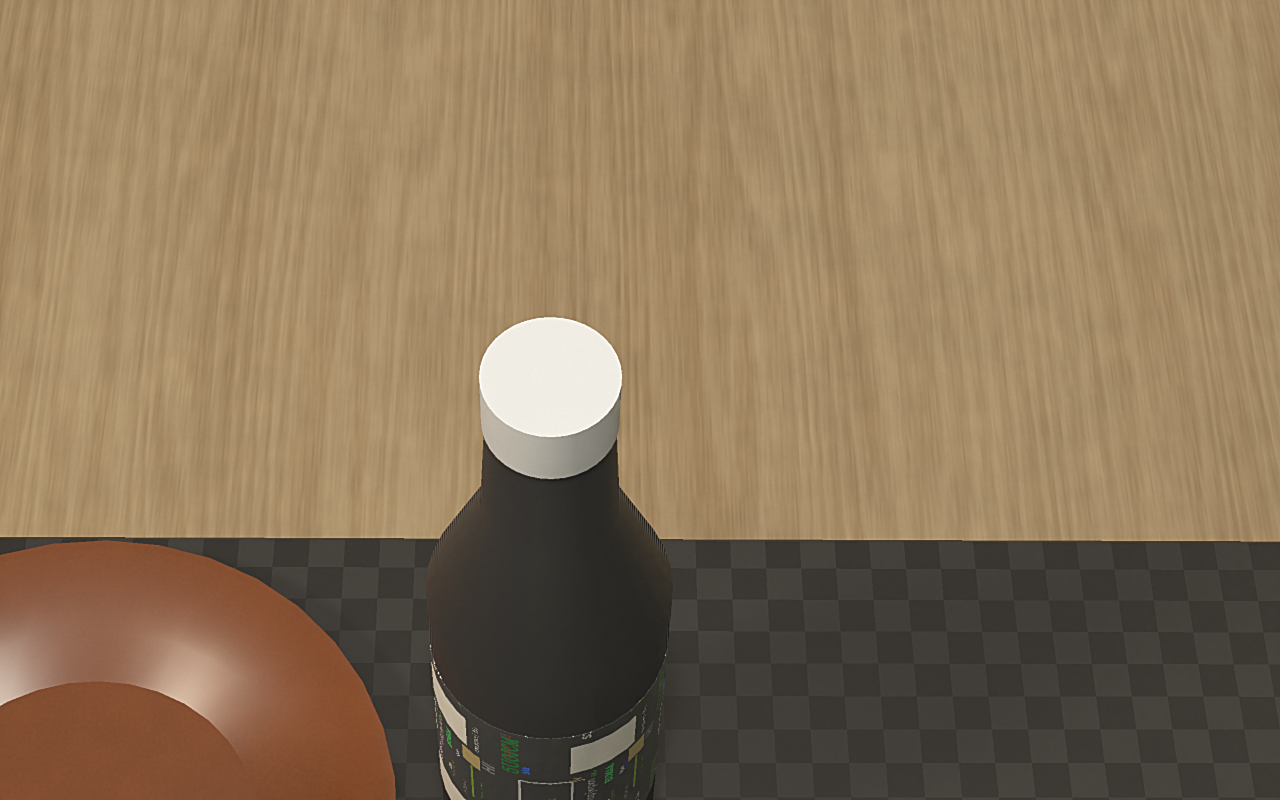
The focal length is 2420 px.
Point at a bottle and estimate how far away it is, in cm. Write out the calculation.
Location: (549, 588)
Edges: (431, 558), (667, 558)
Apparent span = 667 - 431 = 236 px
Actual span: about 5.6 cm
Depth = focal length * actual span / apparent span = 2420 * 5.6 / 236 = 57.4 cm
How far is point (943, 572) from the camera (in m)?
0.75
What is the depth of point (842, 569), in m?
0.75
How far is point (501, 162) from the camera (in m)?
1.95
